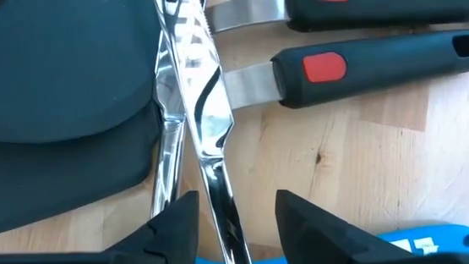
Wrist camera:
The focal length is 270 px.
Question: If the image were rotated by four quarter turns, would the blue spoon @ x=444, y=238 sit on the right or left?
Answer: right

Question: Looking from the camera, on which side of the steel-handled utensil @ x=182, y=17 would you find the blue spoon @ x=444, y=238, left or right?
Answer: right

